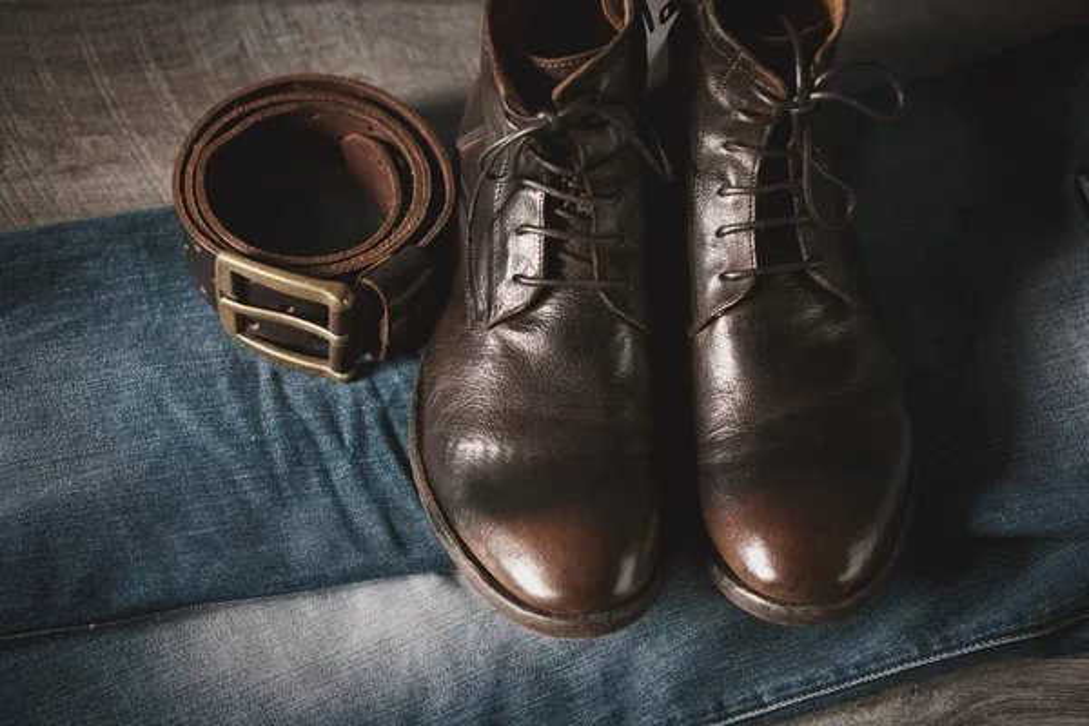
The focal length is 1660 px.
width (the leather belt loop seen at (302, 273)) - 0.125 meters
Euclidean distance the boot sole seen at (492, 585) to the belt buckle seen at (289, 289) - 0.155 meters
the boot sole seen at (492, 585) distance to camera - 0.674 meters
